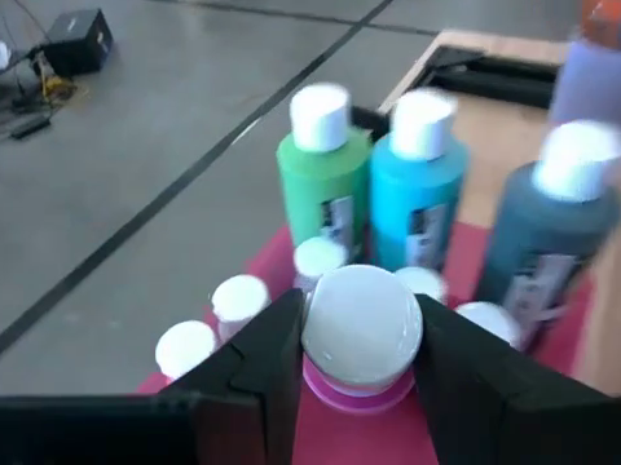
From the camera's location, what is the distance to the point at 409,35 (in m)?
2.555

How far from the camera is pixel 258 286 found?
0.210 meters

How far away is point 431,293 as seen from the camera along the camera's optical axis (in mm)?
196

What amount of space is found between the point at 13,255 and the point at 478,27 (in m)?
2.721

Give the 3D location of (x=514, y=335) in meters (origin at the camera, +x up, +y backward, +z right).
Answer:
(-0.045, -0.179, 0.088)

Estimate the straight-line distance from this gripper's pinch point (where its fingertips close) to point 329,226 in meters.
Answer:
0.124

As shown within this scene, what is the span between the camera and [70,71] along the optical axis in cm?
261.5

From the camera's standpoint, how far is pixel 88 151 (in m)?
2.045

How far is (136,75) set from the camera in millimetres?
2557

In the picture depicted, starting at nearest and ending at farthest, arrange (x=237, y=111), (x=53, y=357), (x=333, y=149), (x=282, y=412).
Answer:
(x=282, y=412)
(x=333, y=149)
(x=53, y=357)
(x=237, y=111)

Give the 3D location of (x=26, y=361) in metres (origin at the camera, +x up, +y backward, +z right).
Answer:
(-0.397, -1.289, -0.875)

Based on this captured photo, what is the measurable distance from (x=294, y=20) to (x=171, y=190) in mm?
1770

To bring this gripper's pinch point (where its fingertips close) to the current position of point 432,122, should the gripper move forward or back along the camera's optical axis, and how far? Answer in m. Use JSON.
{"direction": "forward", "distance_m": 0.076}

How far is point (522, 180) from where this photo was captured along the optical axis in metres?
0.185

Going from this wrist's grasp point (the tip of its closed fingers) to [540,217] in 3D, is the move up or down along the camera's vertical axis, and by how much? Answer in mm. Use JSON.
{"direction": "up", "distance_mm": 26}

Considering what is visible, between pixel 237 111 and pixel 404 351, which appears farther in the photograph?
pixel 237 111

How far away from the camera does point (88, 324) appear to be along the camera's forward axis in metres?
1.357

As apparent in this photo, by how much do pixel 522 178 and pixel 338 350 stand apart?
140 millimetres

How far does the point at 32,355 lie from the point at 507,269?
1.500m

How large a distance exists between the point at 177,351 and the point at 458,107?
0.426 m

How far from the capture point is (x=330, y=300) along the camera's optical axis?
0.094 meters

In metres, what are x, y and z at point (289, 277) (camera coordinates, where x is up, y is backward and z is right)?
(-0.032, -0.297, -0.015)

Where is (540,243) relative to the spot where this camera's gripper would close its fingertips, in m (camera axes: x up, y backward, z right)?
(0.015, -0.070, 0.088)

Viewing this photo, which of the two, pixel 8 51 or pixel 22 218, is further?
pixel 8 51

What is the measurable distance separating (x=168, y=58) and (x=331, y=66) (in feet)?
3.521

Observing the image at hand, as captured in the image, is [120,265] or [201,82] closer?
[120,265]

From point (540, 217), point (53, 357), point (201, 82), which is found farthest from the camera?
point (201, 82)
